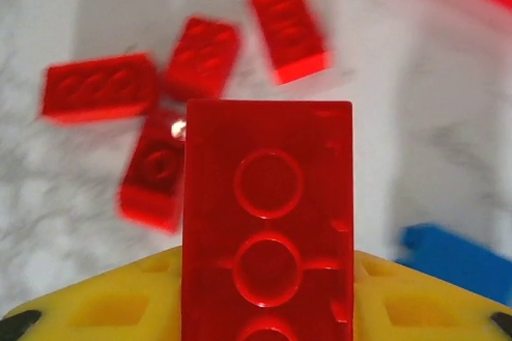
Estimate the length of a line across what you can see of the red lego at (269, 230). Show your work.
Actual size ≈ 2.8 cm
Edge pixels: (183, 230), (352, 230)
Apparent size = 352 − 183 = 169 px
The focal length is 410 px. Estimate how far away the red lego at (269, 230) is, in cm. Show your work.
Distance = focal length × actual size / apparent size = 410 × 2.8 / 169 = 6.8 cm
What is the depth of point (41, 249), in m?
0.23
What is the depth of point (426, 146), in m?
0.20
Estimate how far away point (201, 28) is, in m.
0.22
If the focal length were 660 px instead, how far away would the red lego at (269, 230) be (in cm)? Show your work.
Distance = focal length × actual size / apparent size = 660 × 2.8 / 169 = 10.9 cm
